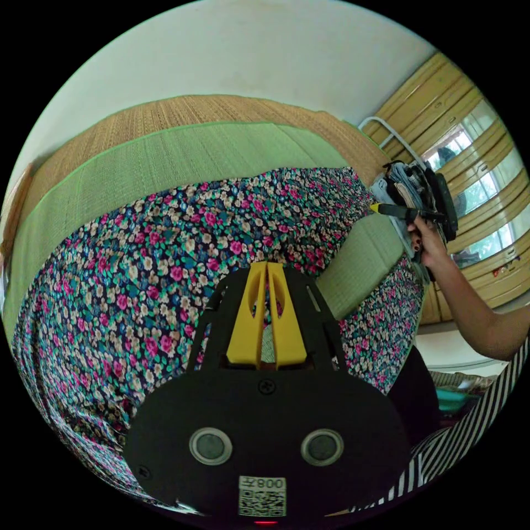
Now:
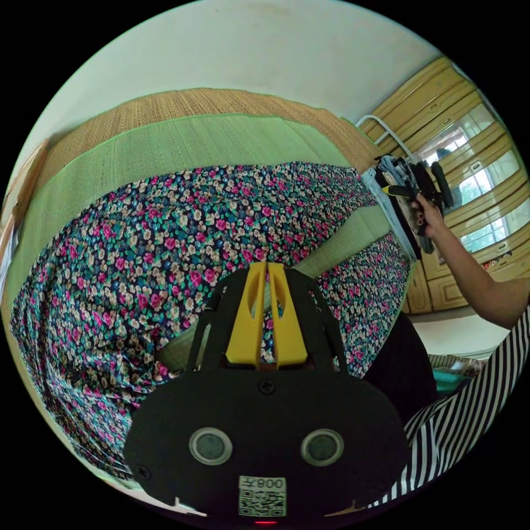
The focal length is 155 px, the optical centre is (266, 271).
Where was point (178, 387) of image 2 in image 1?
on the gripper
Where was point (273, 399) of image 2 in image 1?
on the gripper
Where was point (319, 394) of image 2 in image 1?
on the gripper
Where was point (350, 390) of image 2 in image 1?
on the gripper
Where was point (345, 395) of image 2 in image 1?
on the gripper
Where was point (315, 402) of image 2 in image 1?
on the gripper
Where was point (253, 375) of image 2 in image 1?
on the gripper
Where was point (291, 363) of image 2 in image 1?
on the gripper
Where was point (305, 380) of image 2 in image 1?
on the gripper
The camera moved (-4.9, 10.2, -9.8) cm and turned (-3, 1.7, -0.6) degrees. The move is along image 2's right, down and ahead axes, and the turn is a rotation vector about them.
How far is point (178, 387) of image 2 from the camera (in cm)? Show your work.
Match in image 1: it moves with the camera, so can't triangulate
Depth by eye: about 4.3 cm
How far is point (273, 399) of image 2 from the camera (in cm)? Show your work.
Match in image 1: it moves with the camera, so can't triangulate
Depth by eye: about 4.3 cm
